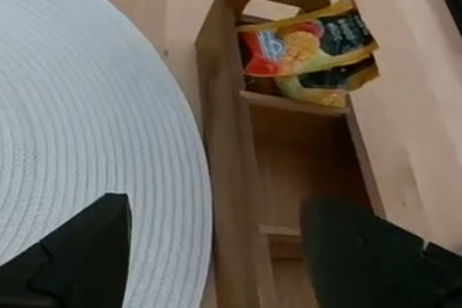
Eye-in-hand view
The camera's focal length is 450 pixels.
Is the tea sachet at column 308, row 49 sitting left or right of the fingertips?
right
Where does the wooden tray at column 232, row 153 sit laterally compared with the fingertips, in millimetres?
21 millimetres to the right
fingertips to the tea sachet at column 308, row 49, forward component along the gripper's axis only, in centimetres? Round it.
16 centimetres
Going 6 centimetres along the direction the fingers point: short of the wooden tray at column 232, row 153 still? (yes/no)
yes
